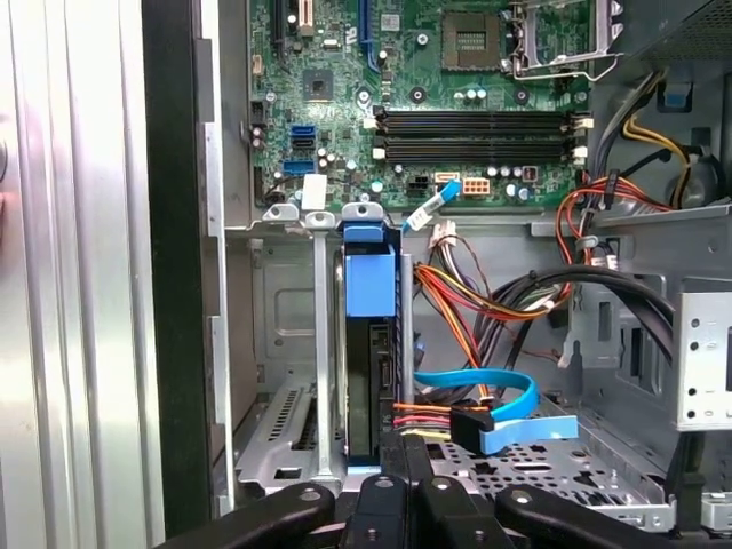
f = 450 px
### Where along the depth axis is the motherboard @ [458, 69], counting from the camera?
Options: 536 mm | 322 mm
322 mm

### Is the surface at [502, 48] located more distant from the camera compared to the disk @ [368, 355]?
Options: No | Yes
Yes

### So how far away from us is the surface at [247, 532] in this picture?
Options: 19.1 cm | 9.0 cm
9.0 cm

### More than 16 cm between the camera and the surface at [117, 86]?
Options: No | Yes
Yes

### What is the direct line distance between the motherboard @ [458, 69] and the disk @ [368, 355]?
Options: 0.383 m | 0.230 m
0.230 m

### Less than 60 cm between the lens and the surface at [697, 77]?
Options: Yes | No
Yes

